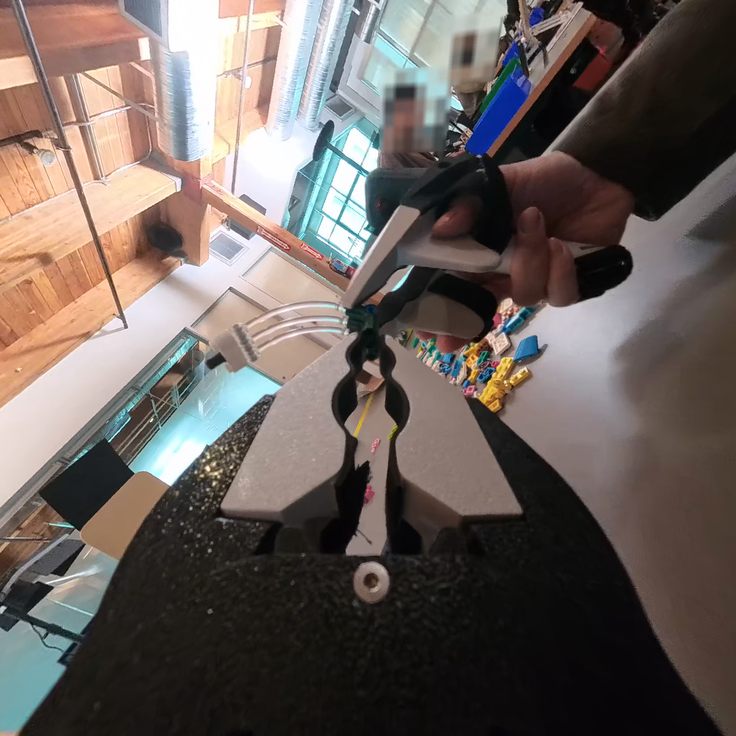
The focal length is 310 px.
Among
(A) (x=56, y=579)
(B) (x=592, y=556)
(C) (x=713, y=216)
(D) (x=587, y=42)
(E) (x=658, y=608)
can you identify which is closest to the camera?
(B) (x=592, y=556)

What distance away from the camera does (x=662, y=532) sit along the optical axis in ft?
0.405

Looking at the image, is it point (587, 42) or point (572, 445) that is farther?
point (587, 42)

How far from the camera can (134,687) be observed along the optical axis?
40mm

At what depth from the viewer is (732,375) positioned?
13.1cm

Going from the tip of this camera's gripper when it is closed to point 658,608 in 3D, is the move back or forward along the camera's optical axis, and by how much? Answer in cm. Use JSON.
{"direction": "back", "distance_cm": 3.9}

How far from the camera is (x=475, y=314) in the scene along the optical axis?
0.187 m

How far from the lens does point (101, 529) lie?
1250 mm

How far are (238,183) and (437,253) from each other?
5.787 meters

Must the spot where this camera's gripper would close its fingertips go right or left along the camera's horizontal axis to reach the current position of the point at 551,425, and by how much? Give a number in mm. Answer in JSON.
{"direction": "right", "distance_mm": 119}

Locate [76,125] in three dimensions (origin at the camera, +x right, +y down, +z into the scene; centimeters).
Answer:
(-236.3, -196.2, 250.3)

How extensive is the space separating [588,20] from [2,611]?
2902mm

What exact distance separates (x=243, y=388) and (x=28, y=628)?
9.136ft

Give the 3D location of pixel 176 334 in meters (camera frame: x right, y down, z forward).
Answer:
(-2.459, -0.437, 3.973)

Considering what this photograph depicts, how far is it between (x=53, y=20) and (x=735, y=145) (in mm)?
3528

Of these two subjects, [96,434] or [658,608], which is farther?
[96,434]

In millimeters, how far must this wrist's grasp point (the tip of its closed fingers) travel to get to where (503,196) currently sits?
100

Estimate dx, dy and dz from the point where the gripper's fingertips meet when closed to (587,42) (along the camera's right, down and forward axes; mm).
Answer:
(863, -1268, 1065)

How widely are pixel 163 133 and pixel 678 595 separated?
3.578 m

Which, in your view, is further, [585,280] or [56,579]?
[56,579]

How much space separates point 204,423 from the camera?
3785 millimetres

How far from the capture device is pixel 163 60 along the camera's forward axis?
2.128 meters

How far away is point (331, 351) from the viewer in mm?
117

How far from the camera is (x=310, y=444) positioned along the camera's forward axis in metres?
0.079

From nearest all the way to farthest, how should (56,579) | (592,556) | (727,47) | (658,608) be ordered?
(592,556)
(658,608)
(727,47)
(56,579)

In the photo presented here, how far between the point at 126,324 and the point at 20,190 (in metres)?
1.511

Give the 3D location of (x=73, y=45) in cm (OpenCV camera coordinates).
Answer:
(-186.0, -203.4, 194.7)
